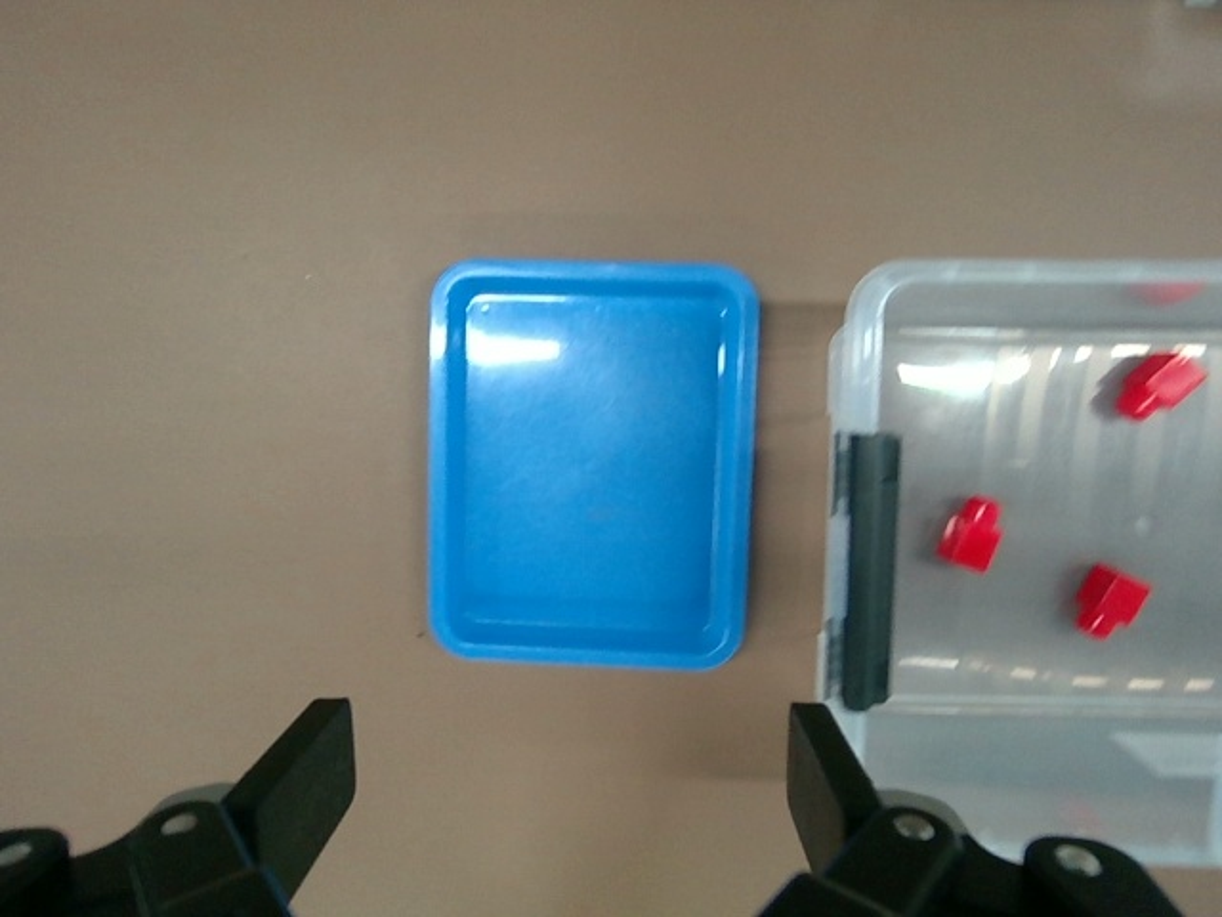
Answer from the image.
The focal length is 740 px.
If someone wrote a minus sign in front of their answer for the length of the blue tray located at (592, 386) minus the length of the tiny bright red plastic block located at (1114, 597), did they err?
yes
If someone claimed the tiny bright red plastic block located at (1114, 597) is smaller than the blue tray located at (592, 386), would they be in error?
no
